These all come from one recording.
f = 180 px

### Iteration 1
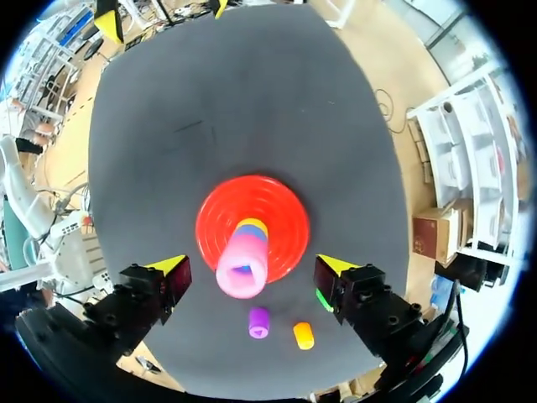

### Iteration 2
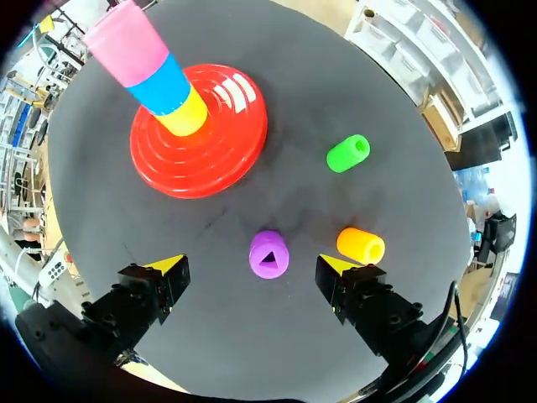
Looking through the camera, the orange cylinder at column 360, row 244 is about 5.5 in away.

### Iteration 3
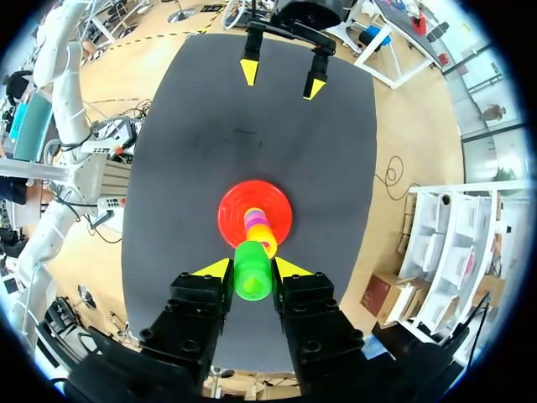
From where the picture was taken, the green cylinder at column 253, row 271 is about 4.4 in away.
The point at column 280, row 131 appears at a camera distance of 16.6 in.
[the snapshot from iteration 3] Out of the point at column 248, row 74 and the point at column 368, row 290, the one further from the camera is the point at column 368, row 290.
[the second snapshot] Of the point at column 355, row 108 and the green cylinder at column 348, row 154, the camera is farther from the point at column 355, row 108.
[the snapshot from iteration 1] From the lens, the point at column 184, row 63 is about 10.9 in away.
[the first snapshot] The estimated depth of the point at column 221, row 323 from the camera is 10.9 in.
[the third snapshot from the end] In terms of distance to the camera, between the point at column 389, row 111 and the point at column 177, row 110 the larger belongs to the point at column 389, row 111.
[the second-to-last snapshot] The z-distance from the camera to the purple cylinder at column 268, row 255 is 5.2 in.
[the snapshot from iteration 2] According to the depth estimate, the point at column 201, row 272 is 7.2 in from the camera.
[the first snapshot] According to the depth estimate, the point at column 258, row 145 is 10.9 in from the camera.
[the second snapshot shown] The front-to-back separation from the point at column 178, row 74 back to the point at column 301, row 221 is 3.4 in.
